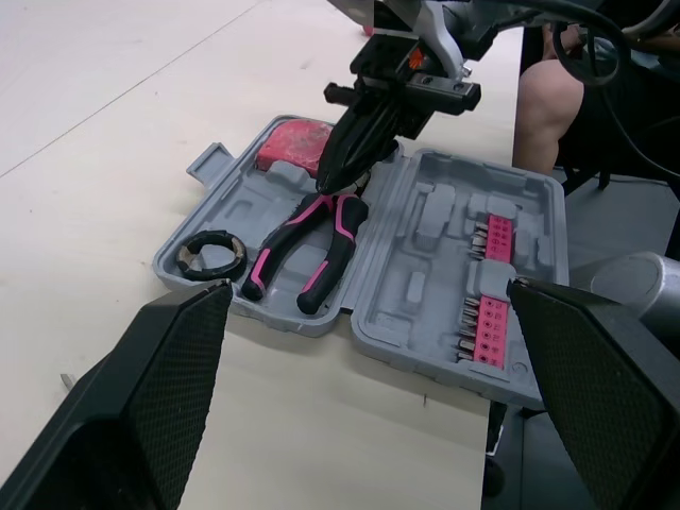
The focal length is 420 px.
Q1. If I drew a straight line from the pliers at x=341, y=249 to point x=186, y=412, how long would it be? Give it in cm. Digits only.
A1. 19.1

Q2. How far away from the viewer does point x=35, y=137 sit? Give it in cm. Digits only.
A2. 37.3

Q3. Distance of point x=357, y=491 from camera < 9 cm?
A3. No.

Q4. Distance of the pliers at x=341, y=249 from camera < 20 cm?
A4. No.

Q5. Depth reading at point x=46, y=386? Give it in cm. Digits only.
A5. 21.8

